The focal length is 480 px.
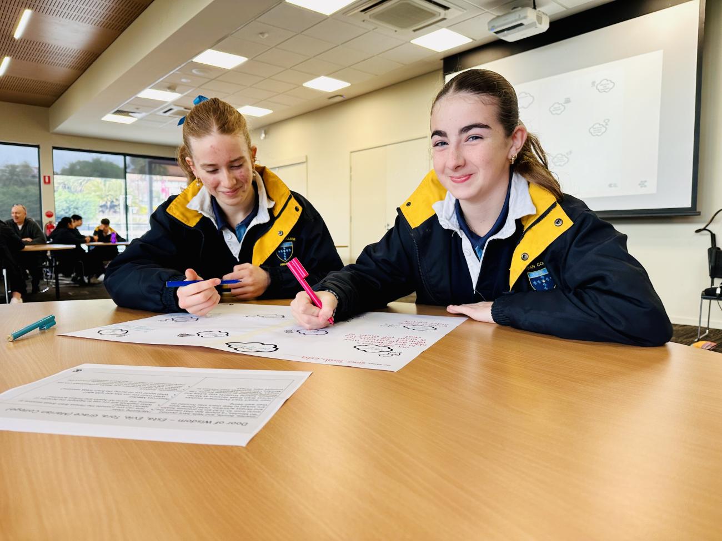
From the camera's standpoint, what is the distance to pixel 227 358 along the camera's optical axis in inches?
28.3

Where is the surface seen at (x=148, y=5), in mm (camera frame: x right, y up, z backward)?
(-2145, 2674, -4820)

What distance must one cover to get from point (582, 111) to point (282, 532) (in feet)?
14.9

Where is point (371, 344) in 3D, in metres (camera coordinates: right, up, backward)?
(0.02, -0.12, -0.79)

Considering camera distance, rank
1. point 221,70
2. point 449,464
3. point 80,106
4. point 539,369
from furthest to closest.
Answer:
point 80,106
point 221,70
point 539,369
point 449,464

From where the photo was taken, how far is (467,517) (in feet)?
1.02

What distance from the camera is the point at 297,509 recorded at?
12.6 inches

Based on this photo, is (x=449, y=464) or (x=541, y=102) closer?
(x=449, y=464)

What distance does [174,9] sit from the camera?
4.34 metres

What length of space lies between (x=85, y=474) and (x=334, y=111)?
7347 mm

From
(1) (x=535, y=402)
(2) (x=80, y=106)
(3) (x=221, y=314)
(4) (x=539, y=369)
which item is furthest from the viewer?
(2) (x=80, y=106)

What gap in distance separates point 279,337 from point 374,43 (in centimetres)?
466

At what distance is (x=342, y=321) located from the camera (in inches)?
39.7

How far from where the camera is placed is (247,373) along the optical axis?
63 centimetres

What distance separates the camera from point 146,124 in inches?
324

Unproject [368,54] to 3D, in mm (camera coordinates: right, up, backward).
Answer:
(80, 2325, -5137)

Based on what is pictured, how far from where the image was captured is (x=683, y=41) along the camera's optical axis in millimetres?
3498

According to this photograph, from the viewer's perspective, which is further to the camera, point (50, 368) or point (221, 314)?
point (221, 314)

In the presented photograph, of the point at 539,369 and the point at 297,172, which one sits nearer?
the point at 539,369

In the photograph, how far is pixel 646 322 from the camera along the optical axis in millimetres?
789

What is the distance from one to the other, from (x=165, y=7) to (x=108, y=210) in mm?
6279

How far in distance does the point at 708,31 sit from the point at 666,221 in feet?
4.62

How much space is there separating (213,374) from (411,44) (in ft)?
16.2
